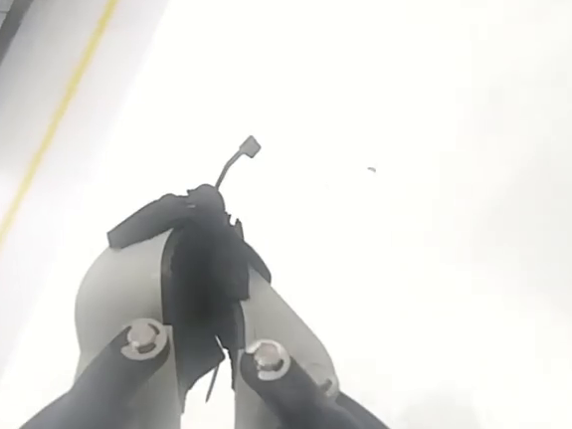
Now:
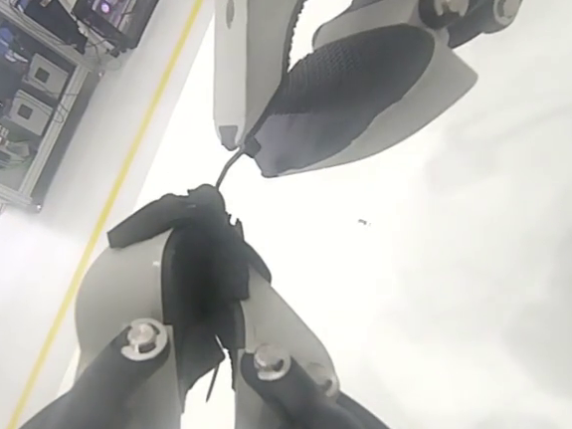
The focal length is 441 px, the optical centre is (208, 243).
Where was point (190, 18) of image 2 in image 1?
out of view
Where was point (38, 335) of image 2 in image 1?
out of view
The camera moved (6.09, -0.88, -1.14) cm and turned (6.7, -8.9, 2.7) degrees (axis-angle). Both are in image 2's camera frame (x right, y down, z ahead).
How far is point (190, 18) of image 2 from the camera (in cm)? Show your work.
Same point in image 1: out of view, so can't triangulate
Depth by eye ≈ 254.0 cm
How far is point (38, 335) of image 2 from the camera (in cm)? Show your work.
Same point in image 1: out of view, so can't triangulate
Depth by eye ≈ 251.8 cm
